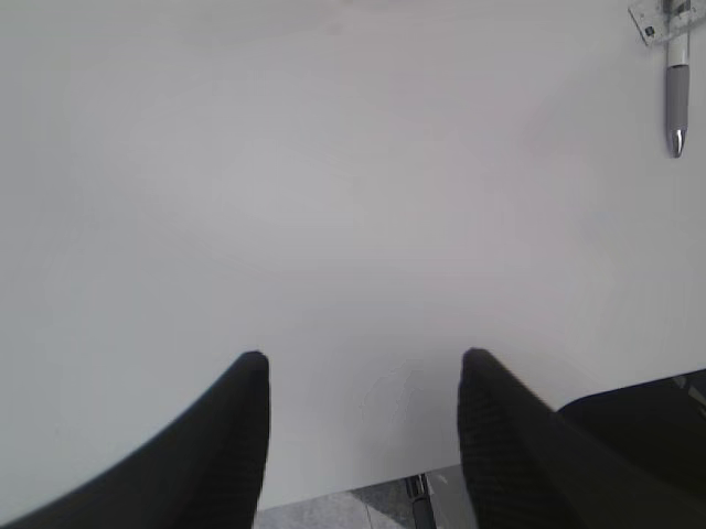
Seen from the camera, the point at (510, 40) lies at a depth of 34.4 cm.
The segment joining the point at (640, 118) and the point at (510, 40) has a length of 9.5 cm.
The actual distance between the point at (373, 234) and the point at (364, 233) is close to 0.6 cm.
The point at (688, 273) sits 34.2 cm from the camera.
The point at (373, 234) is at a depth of 34.6 cm.
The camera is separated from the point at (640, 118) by 34.2 cm.
